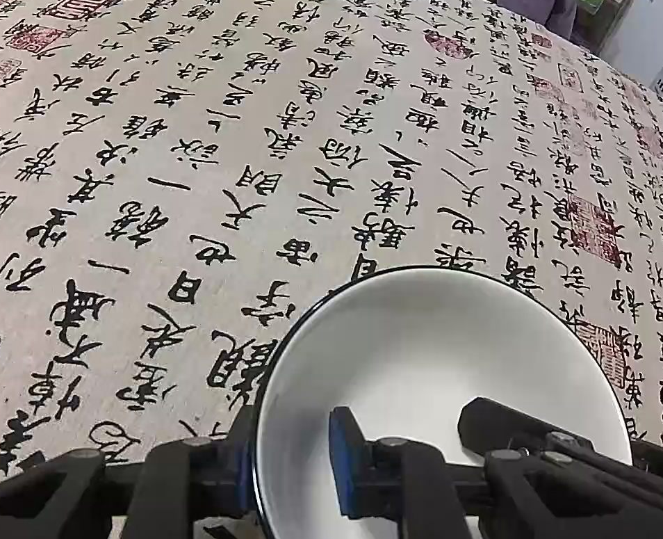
Input: How far is the point at 485,400 from where the picture was taken?
Output: 6.4 inches
Input: How far is the point at 135,106 from where the picture was taken?
Output: 10.3 inches
Input: How far is the point at 51,165 from where the picture was taken?
Output: 8.9 inches
Input: How far is the point at 566,284 from where the picture was taken?
Output: 10.4 inches
Input: How far is the point at 470,265 from where the picture was taken?
Output: 9.9 inches
Input: How far is the point at 18,105 from where the picture was taken?
Output: 9.6 inches
